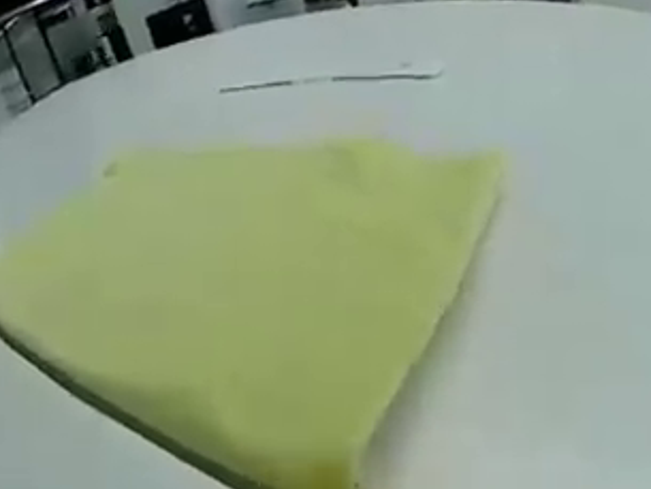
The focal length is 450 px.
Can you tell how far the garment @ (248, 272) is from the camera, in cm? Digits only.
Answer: 22
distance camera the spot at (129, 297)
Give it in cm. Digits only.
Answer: 23
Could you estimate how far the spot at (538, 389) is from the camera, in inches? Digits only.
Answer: 6
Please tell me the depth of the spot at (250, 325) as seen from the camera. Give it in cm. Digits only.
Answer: 19
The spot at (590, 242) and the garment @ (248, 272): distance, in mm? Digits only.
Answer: 171
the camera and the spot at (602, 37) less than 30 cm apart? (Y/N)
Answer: N
